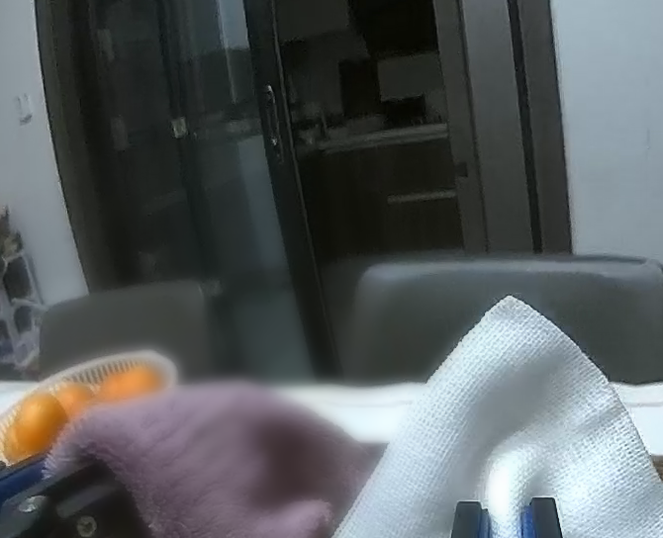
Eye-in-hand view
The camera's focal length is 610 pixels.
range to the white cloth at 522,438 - 12.5 cm
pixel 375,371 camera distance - 69.7 cm
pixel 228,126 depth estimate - 176.5 cm
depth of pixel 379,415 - 59.7 cm
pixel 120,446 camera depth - 13.6 cm
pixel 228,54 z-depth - 169.3 cm
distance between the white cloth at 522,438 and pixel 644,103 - 127.1 cm
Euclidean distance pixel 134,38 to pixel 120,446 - 194.8 cm
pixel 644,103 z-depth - 116.1 cm
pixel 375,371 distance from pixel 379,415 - 10.4 cm
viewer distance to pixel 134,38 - 181.0 cm
